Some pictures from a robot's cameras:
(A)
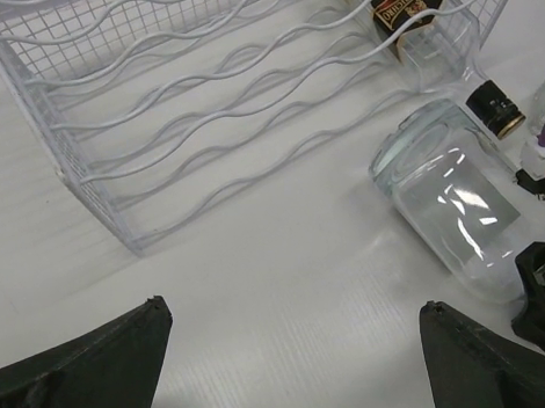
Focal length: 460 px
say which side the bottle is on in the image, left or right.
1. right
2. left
1.

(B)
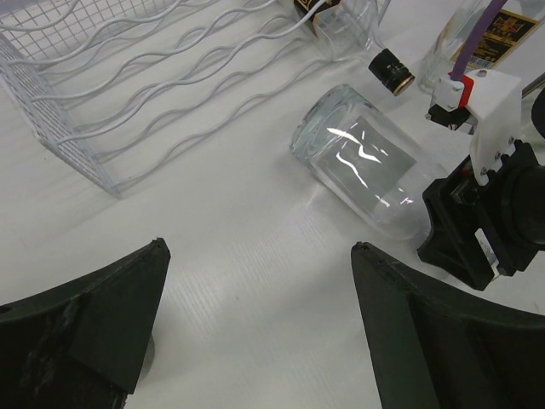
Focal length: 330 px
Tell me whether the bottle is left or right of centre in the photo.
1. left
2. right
2.

